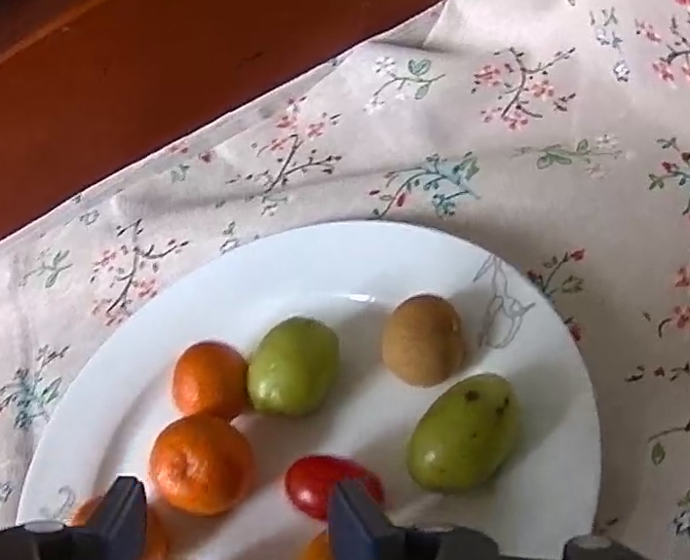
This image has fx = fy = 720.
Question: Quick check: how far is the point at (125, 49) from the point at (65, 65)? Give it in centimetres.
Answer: ~3.0cm

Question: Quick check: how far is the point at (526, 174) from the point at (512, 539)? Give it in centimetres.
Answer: ~14.9cm

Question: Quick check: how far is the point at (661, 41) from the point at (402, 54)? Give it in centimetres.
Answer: ~13.6cm

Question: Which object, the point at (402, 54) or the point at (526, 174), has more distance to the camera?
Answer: the point at (402, 54)

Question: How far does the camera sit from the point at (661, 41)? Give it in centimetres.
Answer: ~25.4cm

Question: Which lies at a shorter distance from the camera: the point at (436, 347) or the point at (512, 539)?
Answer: the point at (512, 539)

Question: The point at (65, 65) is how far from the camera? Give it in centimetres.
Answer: ~32.6cm

